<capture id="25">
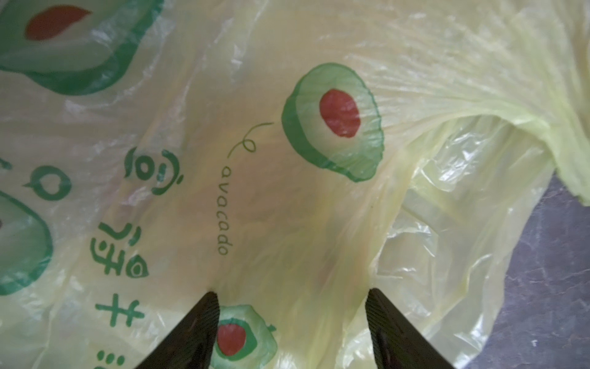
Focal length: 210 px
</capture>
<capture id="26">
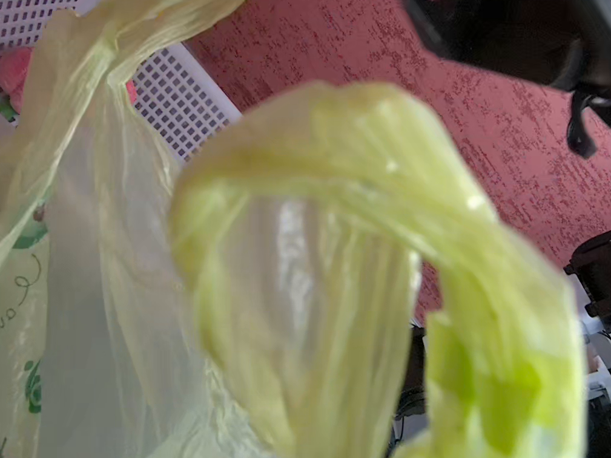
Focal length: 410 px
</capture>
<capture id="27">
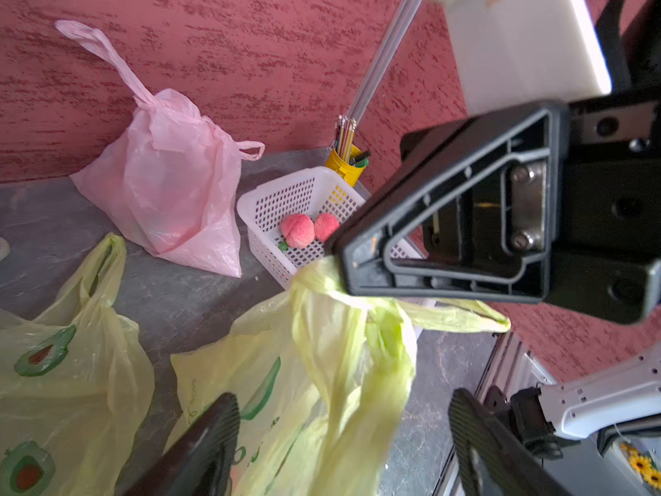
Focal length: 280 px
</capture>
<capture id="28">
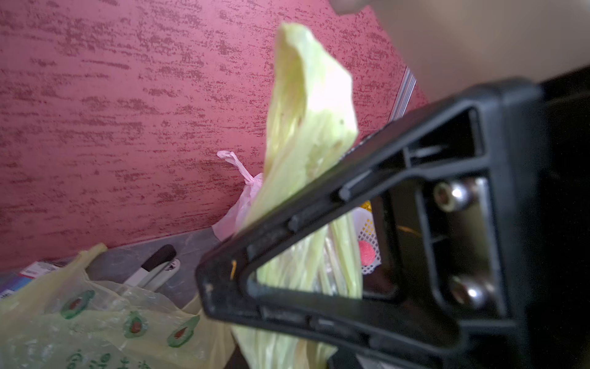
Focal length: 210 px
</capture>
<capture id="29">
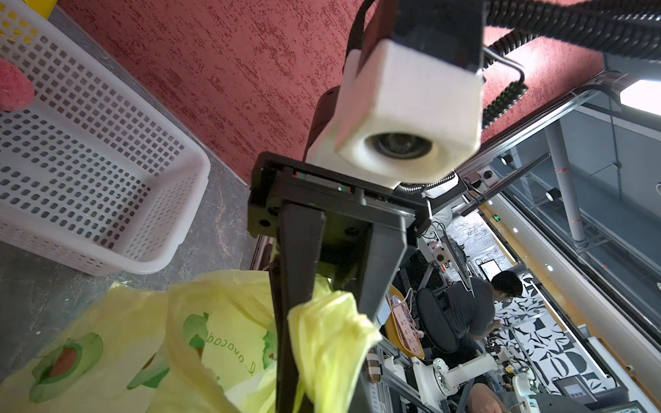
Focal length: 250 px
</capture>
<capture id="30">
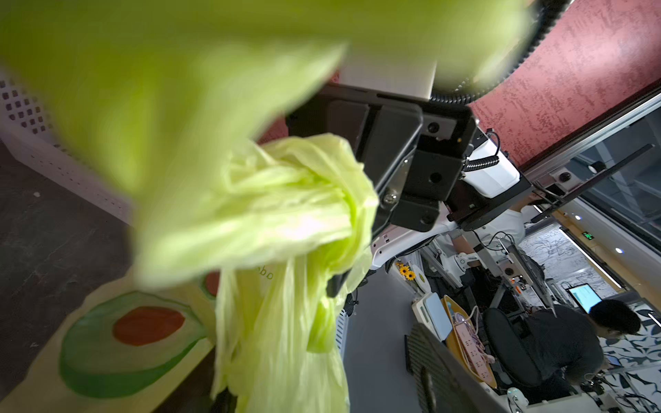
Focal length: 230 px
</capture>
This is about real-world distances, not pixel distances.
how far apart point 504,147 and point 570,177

The distance is about 0.171 m.

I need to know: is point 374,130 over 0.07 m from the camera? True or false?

True

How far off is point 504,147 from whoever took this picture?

That's 0.665 m.

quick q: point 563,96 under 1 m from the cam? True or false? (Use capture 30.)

True

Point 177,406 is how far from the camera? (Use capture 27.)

Roughly 0.355 m.

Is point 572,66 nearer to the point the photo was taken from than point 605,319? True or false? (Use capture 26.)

True

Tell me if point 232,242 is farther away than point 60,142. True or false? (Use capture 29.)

True

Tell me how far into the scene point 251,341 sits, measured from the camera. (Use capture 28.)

Looks like 0.061 m.

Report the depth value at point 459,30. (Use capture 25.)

Roughly 0.069 m.

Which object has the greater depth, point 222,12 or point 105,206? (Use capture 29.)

That would be point 222,12.

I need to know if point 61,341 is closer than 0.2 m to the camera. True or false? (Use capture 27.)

False

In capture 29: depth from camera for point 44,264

Roughly 0.305 m.

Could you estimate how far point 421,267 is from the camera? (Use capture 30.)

1.159 m, roughly.

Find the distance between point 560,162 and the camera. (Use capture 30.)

That's 0.634 m.

